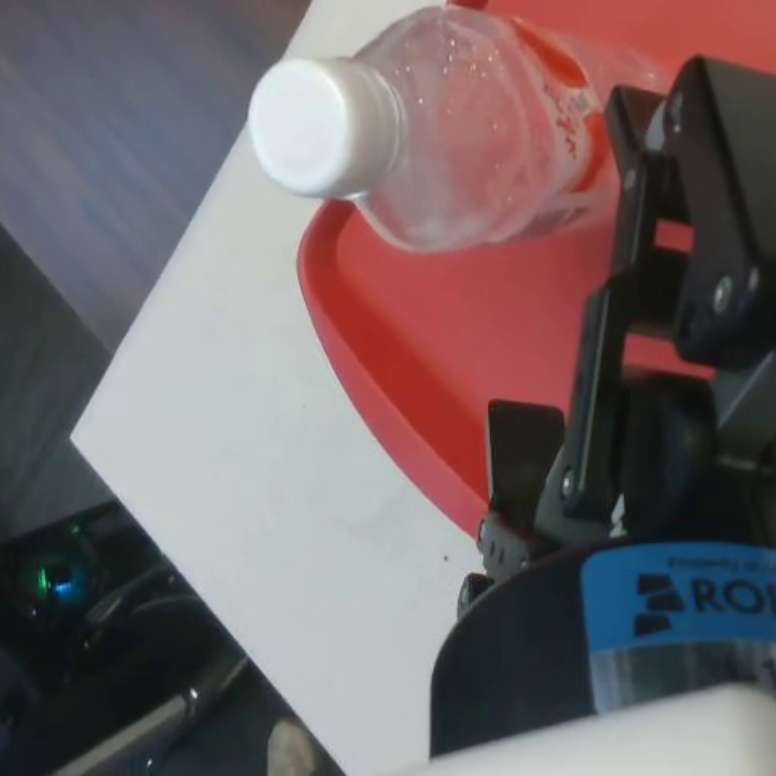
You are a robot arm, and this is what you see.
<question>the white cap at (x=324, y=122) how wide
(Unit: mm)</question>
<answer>About 35 millimetres.</answer>
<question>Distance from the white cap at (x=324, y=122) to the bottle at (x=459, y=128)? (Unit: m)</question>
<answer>About 0.043 metres.</answer>
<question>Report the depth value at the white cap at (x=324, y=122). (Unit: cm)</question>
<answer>About 22.6 centimetres.</answer>
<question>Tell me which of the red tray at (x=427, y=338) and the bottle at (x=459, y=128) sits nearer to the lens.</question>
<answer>The bottle.</answer>
